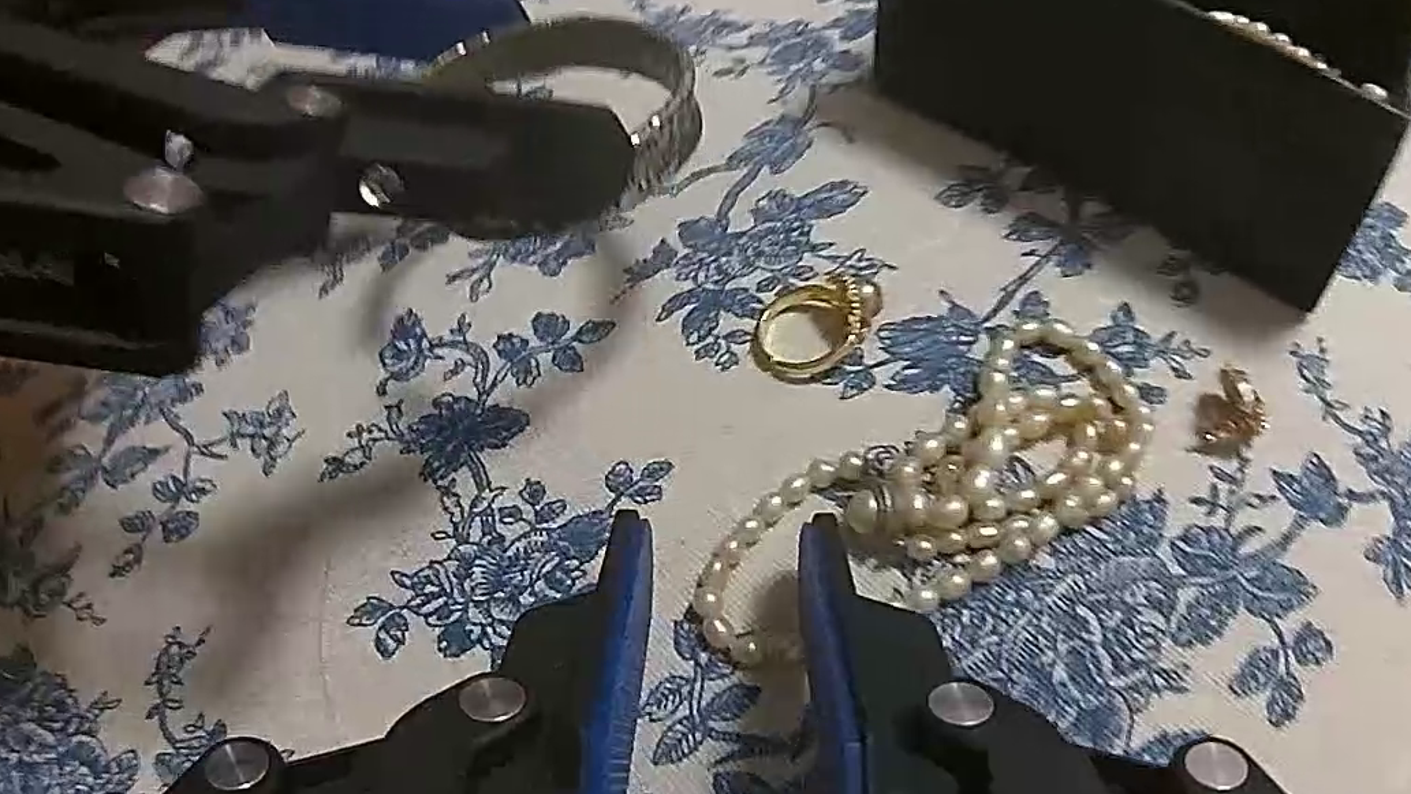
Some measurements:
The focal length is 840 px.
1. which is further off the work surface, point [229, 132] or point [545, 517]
The one that's higher is point [229, 132].
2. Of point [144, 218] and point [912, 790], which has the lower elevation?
Of point [144, 218] and point [912, 790], point [912, 790] is lower.
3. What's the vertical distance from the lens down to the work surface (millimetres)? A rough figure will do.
The lens's height over the work surface is 127 millimetres.
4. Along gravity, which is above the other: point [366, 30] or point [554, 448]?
Of point [366, 30] and point [554, 448], point [366, 30] is higher.
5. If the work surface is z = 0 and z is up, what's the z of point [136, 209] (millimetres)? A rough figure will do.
Measured up from the work surface, point [136, 209] is at 91 millimetres.
